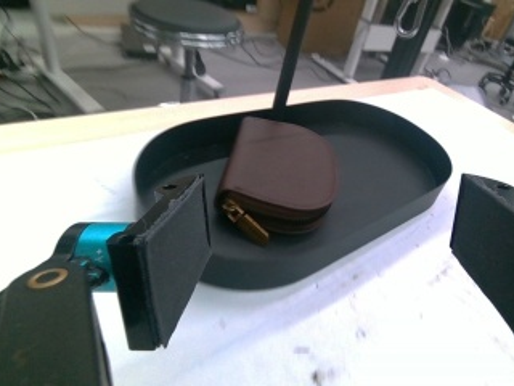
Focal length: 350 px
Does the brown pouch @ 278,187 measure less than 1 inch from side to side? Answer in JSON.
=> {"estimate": false}
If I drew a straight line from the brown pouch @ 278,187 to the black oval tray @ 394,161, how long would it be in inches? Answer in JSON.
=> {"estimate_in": 6.8}
